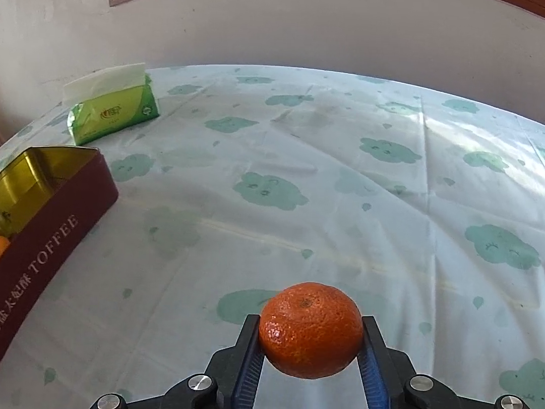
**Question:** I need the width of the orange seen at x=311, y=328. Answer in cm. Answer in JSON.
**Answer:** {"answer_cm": 3.6}

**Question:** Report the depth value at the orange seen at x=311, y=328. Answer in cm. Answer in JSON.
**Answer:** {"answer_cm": 9.9}

